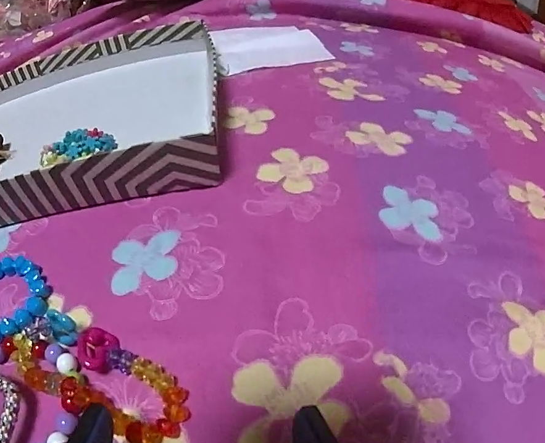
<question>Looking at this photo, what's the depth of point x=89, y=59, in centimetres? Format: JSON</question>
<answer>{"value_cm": 34.3}</answer>
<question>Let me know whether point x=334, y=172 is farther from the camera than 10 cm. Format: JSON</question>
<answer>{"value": true}</answer>
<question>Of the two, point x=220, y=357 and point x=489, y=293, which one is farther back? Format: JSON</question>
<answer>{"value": "point x=489, y=293"}</answer>
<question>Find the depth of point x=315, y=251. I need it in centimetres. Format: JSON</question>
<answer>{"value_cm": 18.2}</answer>
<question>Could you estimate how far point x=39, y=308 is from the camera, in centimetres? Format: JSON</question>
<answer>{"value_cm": 15.4}</answer>
